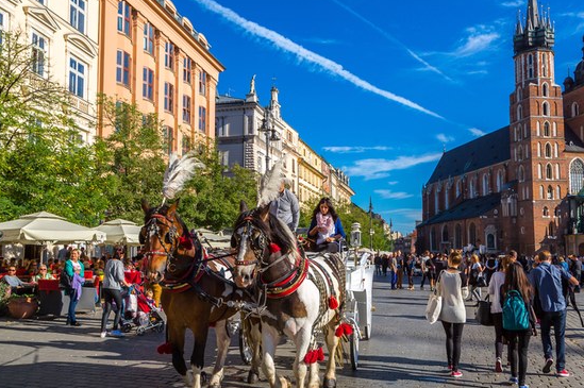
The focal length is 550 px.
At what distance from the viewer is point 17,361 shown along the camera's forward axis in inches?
350

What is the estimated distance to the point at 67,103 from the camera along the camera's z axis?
1998cm

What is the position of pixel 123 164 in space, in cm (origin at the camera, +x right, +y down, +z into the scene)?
(-820, -144, 2686)

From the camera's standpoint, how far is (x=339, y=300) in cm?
748

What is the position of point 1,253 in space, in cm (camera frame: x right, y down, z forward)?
(-1306, 268, 2460)

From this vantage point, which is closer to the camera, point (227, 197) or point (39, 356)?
point (39, 356)

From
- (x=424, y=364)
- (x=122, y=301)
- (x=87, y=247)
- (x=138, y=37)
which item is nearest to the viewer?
(x=424, y=364)

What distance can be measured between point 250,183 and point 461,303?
95.8ft

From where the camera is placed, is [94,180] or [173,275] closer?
[173,275]

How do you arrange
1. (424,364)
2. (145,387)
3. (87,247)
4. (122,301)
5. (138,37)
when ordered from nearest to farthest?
(145,387) < (424,364) < (122,301) < (87,247) < (138,37)

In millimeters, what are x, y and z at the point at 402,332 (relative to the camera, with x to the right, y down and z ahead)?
(2735, 3428, 13620)

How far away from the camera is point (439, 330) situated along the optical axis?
14.1m

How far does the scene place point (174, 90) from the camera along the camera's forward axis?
4215 centimetres

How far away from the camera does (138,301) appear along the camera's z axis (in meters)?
13.4

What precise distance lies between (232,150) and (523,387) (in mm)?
50740

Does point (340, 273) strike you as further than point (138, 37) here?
No

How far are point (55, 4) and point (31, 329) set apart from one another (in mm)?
22104

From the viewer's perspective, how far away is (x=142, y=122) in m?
30.1

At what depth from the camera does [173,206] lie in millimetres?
6280

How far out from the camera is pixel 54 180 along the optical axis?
1785 cm

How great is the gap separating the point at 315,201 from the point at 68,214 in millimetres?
46481

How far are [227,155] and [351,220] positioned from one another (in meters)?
19.9

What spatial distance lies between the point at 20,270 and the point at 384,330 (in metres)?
12.8
